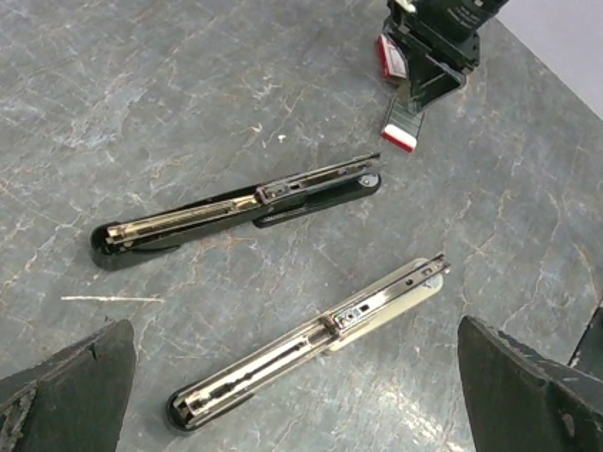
The spot at 89,104 lies at roughly 471 mm from the camera.
Measured from the camera, the spot at 173,173 sits behind the spot at 265,439 by 88 mm.
When the spot at 188,398 and the spot at 117,271 are compared by camera distance, the farther is the spot at 117,271.
